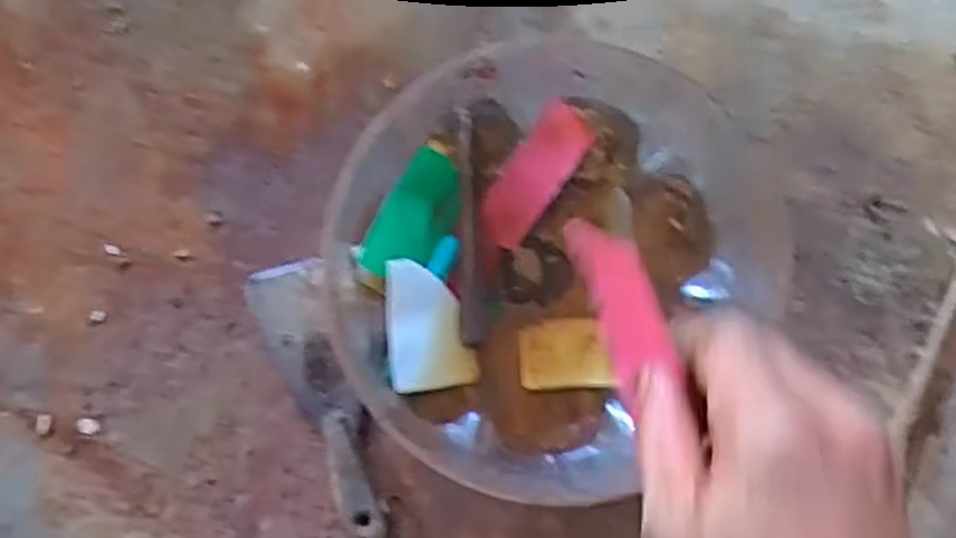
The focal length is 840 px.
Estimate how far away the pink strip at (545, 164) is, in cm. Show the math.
Endpoints: (580, 113), (486, 238)
Real span ~ 9.8 cm
Apparent span = sqrt((580 - 486)**2 + (238 - 113)**2) = 156 px
Depth = focal length * real span / apparent span = 840 * 9.8 / 156 = 52.8 cm
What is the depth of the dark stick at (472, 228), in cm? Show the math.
Endpoints: (460, 109), (483, 341)
Real span ~ 14.6 cm
Apparent span = sqrt((483 - 460)**2 + (341 - 109)**2) = 233 px
Depth = focal length * real span / apparent span = 840 * 14.6 / 233 = 52.6 cm
